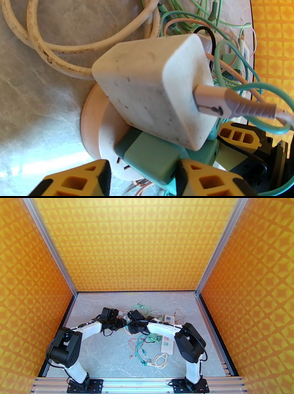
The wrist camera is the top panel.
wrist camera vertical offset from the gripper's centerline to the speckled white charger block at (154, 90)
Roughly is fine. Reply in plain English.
Around 5 cm up, I think.

